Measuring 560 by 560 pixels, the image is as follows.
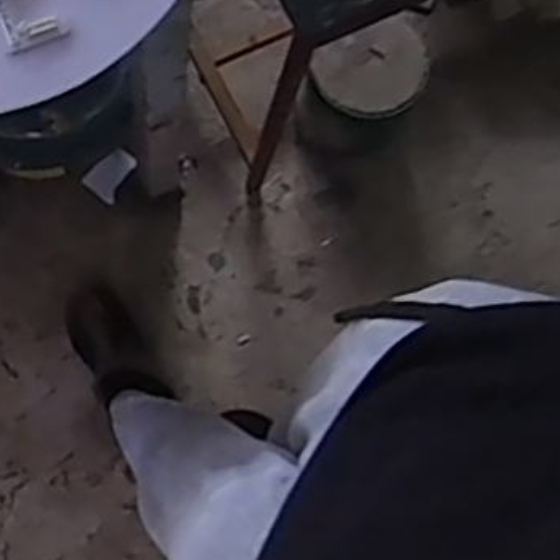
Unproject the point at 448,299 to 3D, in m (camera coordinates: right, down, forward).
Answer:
(0.109, 0.012, 0.668)

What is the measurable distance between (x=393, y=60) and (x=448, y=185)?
27.1 cm

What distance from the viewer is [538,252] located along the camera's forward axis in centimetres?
163.7

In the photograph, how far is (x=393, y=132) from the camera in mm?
1624

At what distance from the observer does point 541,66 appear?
1652 millimetres

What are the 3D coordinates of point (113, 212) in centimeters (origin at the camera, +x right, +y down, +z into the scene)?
(-26.5, -10.7, 154.0)

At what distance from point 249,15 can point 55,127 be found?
54.5 cm

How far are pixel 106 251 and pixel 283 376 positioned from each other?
1.097ft

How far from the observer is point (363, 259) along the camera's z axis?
1.607 meters

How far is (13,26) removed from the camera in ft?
2.464

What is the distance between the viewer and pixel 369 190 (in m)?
1.614

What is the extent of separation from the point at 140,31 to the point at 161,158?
0.716 metres

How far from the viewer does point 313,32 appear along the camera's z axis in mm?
1014

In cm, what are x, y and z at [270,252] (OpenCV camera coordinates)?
(-1.7, -4.4, 156.4)

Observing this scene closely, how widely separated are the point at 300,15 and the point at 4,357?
74.4 centimetres

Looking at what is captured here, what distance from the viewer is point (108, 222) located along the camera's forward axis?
1.535 metres

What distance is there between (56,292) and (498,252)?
70.6cm

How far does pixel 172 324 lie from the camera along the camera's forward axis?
152.8 cm
